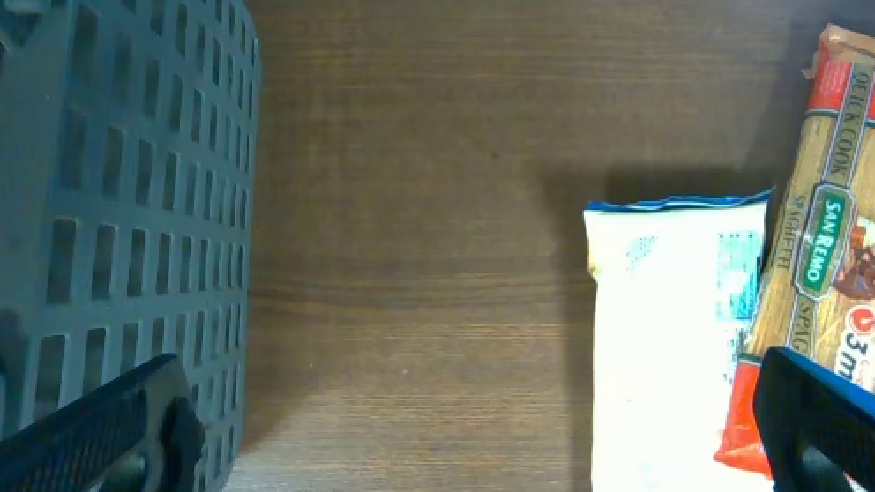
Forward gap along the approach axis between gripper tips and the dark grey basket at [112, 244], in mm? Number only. 111
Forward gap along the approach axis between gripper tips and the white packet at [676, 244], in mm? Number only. 255
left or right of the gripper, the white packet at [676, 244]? right
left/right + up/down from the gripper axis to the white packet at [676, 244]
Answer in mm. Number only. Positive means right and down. 132, 134
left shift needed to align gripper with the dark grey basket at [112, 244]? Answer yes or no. Yes
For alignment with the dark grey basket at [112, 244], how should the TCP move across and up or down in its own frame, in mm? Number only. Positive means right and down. -138, 43
